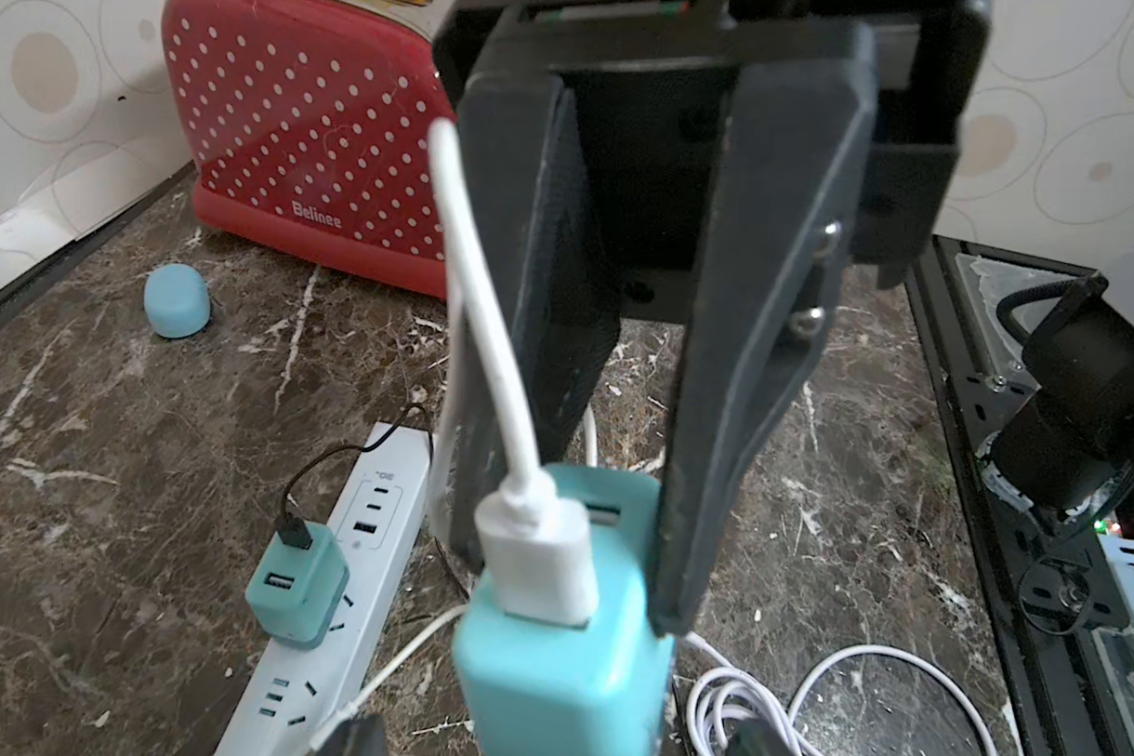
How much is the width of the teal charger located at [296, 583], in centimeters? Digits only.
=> 4.0
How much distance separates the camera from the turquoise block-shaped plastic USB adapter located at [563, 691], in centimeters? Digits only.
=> 7.8
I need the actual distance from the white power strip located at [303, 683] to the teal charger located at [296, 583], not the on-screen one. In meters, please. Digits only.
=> 0.053
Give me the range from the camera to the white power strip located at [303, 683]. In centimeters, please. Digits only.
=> 29.3
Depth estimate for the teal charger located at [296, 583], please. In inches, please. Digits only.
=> 10.8
